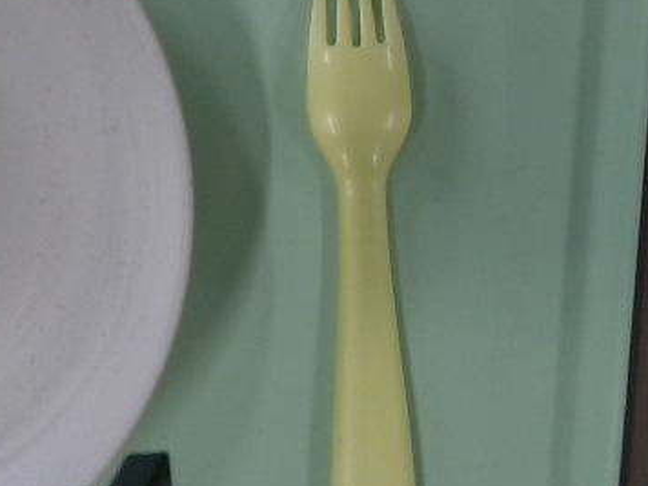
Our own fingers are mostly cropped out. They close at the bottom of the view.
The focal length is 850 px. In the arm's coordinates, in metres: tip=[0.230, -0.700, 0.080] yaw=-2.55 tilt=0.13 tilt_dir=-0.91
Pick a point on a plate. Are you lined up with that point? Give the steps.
Plate: at (19, 297)
Spot straight below the gripper: (409, 382)
Offset right in the picture ≈ -0.108 m
Offset up in the picture ≈ 0.026 m
Picture right, in the arm's axes = (cos(yaw), sin(yaw)) = (cos(-2.55), sin(-2.55)) = (-0.830, -0.558)
Picture up, in the arm's axes = (-sin(yaw), cos(yaw)) = (0.558, -0.830)
Move = offset right × picture right + offset up × picture up = -0.108 × (-0.830, -0.558) + 0.026 × (0.558, -0.830) = (0.104, 0.039) m
Target = tip + move = (0.230, -0.700) + (0.104, 0.039) = (0.334, -0.661) m
Length of the move = √(0.104² + 0.039²) = 0.111 m
Lined up (within 0.02 m)? 0.111 ≥ 0.02, so no
